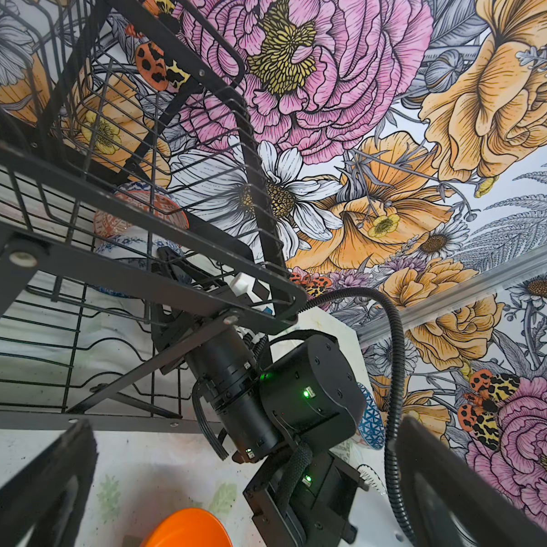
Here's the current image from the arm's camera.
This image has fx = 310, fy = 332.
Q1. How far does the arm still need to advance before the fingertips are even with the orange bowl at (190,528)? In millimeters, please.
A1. 90 millimeters.

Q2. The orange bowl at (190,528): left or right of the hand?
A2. Left.

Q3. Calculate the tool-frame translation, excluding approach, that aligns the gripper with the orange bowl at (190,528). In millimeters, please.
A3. Left: 55 millimeters, down: 251 millimeters.

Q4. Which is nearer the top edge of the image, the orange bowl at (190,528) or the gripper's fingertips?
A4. The gripper's fingertips.

